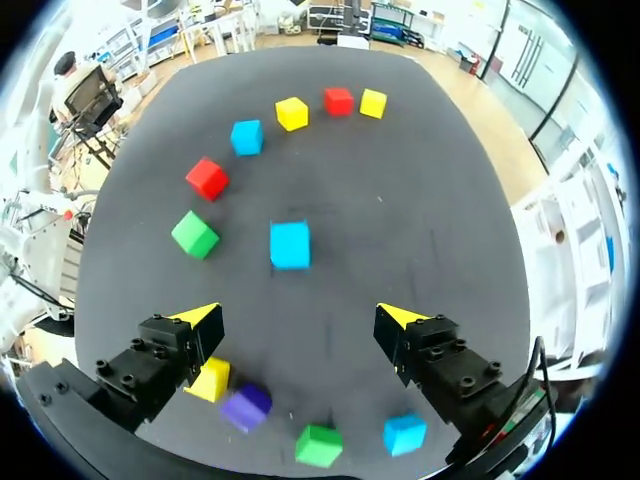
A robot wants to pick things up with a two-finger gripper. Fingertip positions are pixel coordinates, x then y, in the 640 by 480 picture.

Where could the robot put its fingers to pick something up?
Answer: [[262, 251], [321, 249]]

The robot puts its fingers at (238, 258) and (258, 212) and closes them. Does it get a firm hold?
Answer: No

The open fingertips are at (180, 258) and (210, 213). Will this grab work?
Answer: Yes

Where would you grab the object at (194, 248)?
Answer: [[192, 262], [210, 218]]

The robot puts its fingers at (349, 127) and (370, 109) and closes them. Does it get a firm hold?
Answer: No

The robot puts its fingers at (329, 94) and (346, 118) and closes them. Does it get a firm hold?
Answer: Yes

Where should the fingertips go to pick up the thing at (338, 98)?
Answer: [[319, 107], [354, 104]]

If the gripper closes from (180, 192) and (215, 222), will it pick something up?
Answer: No

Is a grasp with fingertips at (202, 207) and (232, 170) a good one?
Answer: Yes

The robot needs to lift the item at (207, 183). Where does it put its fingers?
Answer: [[193, 200], [223, 166]]

